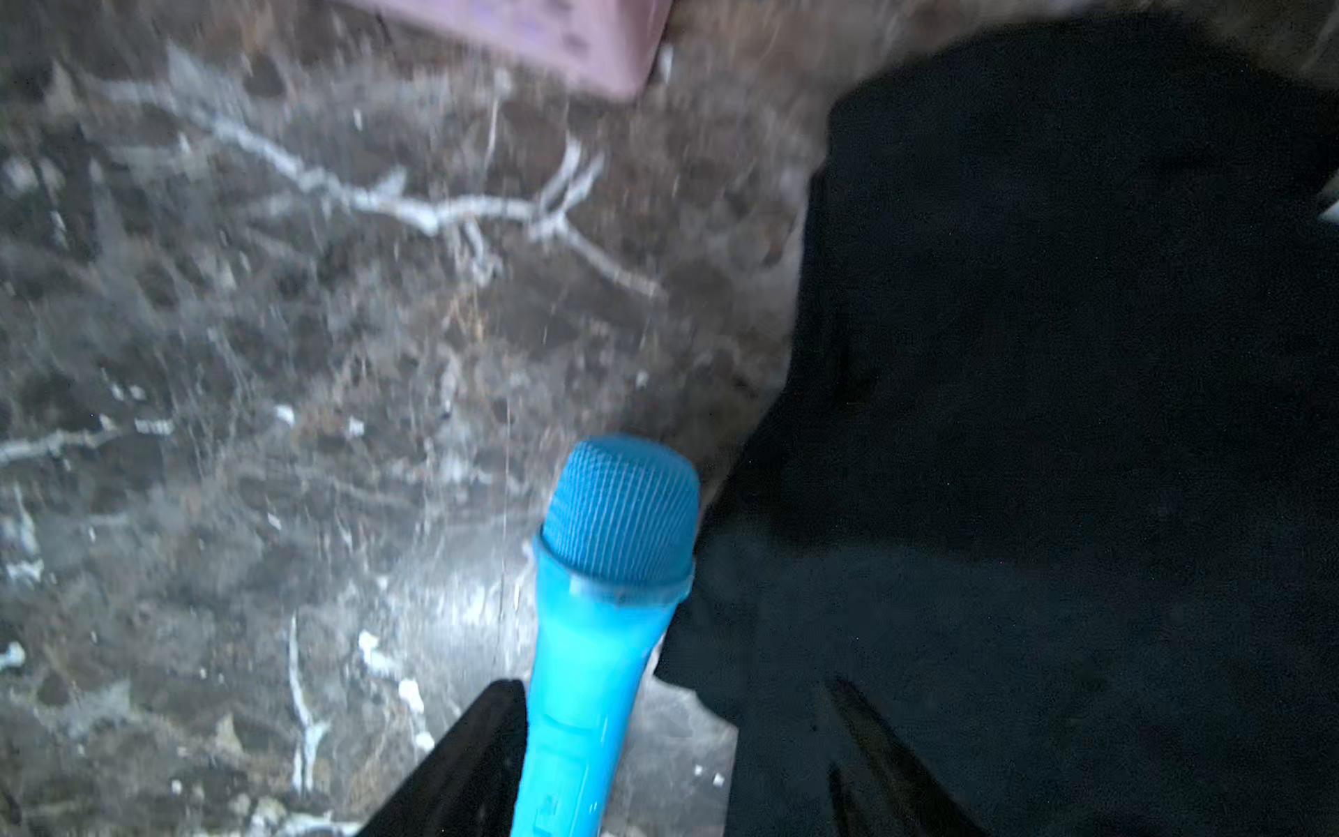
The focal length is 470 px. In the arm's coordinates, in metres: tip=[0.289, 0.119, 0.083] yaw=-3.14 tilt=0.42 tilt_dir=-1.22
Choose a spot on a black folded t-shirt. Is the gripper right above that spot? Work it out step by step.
Black folded t-shirt: pixel (1051, 361)
Spot straight below the gripper: (684, 614)
Offset right in the image ≈ 0.104 m
Offset up in the image ≈ 0.067 m
Image right, in the arm's axes = (cos(yaw), sin(yaw)) = (cos(-3.14), sin(-3.14)) = (-1.000, -0.002)
Image up, in the arm's axes = (-sin(yaw), cos(yaw)) = (0.002, -1.000)
Move = offset right × image right + offset up × image up = 0.104 × (-1.000, -0.002) + 0.067 × (0.002, -1.000) = (-0.104, -0.067) m
Target = tip + move = (0.289, 0.119) + (-0.104, -0.067) = (0.185, 0.052) m
Distance to move = √((-0.104)² + (-0.067)²) = 0.124 m
Lined up (within 0.02 m)? 0.124 ≥ 0.02, so no
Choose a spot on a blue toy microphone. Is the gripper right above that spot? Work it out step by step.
Blue toy microphone: pixel (616, 544)
Spot straight below the gripper: (684, 614)
Offset right in the image ≈ -0.017 m
Offset up in the image ≈ 0.020 m
Image right, in the arm's axes = (cos(yaw), sin(yaw)) = (cos(-3.14), sin(-3.14)) = (-1.000, -0.002)
Image up, in the arm's axes = (-sin(yaw), cos(yaw)) = (0.002, -1.000)
Move = offset right × image right + offset up × image up = -0.017 × (-1.000, -0.002) + 0.020 × (0.002, -1.000) = (0.017, -0.020) m
Target = tip + move = (0.289, 0.119) + (0.017, -0.020) = (0.306, 0.099) m
Distance to move = √(0.017² + (-0.020)²) = 0.026 m
Lined up (within 0.02 m)? 0.026 ≥ 0.02, so no
